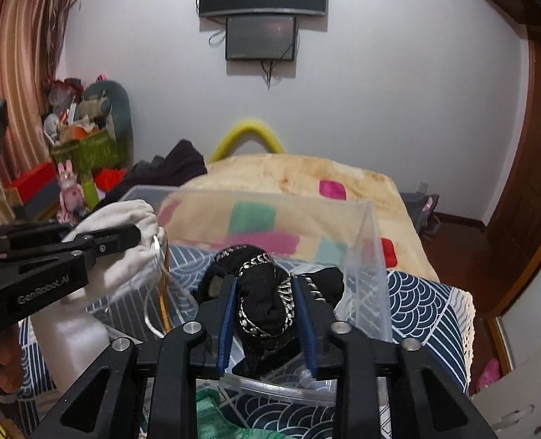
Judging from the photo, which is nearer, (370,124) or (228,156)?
(370,124)

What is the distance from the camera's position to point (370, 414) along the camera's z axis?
0.128 ft

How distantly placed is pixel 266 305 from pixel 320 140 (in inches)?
55.67

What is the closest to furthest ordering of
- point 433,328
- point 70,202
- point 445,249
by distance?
point 433,328
point 70,202
point 445,249

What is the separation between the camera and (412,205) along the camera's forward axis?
130.4 centimetres

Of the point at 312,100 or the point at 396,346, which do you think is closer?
the point at 396,346

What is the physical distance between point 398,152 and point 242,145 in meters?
1.019

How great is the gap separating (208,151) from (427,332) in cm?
156.5

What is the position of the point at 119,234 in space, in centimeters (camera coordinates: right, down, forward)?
(-10.1, 0.9, 13.6)

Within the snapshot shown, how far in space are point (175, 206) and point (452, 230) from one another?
2.006 m

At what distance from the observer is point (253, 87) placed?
1240mm

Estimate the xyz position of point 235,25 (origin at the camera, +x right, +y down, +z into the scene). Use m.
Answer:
(-0.181, -1.074, 0.967)

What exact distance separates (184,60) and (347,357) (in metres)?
1.604

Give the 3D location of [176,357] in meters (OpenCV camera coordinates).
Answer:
(-0.028, 0.041, 0.058)

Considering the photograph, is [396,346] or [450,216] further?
[450,216]

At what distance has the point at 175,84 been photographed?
48.99 inches

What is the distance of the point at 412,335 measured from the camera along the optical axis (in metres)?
0.160

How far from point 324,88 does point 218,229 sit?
128.1 centimetres

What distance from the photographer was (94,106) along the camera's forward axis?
1141 mm

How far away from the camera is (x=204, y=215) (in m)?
0.239

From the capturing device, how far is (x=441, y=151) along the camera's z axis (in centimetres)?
126.7

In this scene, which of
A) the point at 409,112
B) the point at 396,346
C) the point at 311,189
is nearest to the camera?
the point at 396,346

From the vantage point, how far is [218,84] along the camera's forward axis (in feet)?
4.073
